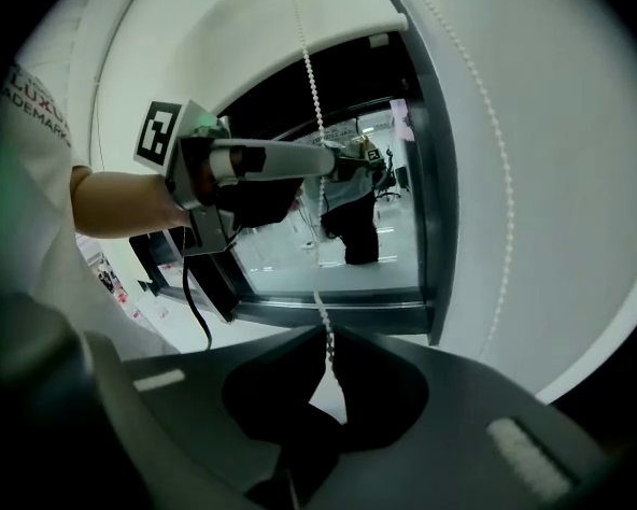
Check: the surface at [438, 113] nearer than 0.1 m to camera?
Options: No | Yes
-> No
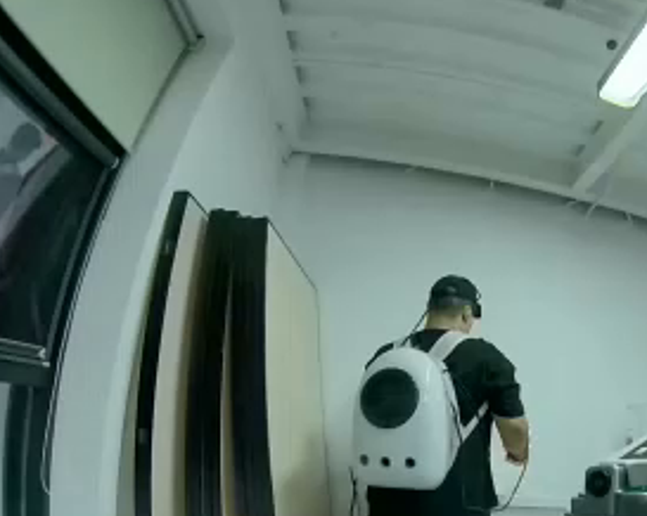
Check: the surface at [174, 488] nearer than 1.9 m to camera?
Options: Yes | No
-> Yes
